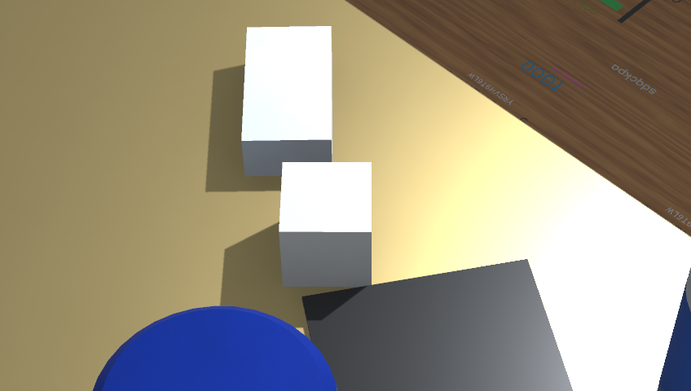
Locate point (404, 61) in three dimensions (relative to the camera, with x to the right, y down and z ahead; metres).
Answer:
(0.027, -0.061, 0.681)

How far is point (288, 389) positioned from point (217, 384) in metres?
0.021

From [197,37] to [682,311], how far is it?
0.284 m

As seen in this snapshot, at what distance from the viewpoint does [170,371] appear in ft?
1.461

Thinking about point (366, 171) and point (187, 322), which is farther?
point (366, 171)

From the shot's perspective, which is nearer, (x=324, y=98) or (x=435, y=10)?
(x=324, y=98)

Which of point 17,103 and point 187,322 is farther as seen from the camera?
point 17,103

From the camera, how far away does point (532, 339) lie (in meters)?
0.580

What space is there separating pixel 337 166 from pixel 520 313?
92 mm

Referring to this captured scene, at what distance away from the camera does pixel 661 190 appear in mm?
1482

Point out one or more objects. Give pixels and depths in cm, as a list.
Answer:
- block (287, 98): 63.6 cm

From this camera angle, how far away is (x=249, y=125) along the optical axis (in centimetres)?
62.7

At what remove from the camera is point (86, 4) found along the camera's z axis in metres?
0.708

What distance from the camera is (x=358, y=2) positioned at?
1661 millimetres

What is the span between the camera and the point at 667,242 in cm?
61.3

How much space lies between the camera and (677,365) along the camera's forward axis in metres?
0.519

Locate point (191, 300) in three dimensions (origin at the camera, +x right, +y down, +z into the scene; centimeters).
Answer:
(-6.1, 4.2, 59.7)

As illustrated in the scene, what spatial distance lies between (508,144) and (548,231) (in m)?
0.050
